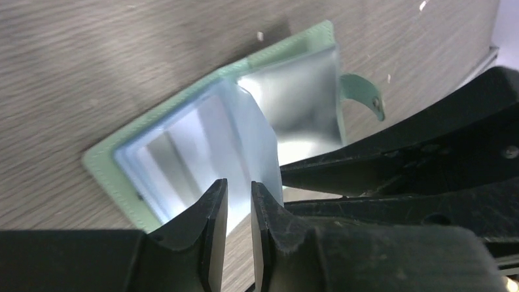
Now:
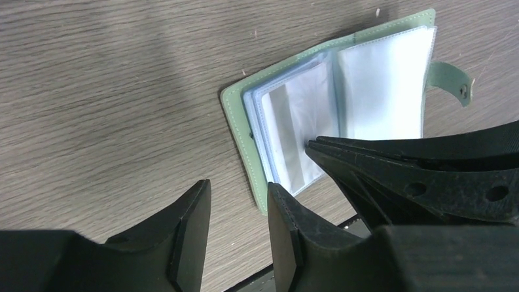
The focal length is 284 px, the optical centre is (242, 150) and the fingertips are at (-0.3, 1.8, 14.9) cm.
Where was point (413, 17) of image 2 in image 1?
[309, 31]
